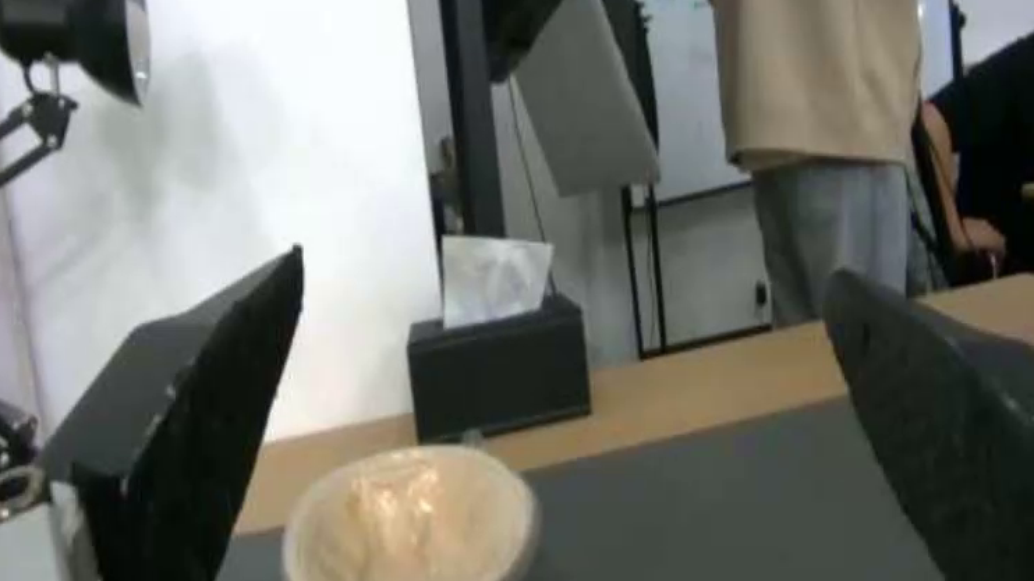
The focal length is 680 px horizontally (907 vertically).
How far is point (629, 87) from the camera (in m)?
1.89
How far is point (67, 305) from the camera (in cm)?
87.2
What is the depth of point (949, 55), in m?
3.26
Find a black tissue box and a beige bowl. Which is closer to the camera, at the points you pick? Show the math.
Black tissue box: at (507, 375), depth: about 75.7 cm
Beige bowl: at (410, 545), depth: about 48.4 cm
Comparison: 48.4 < 75.7
Answer: beige bowl
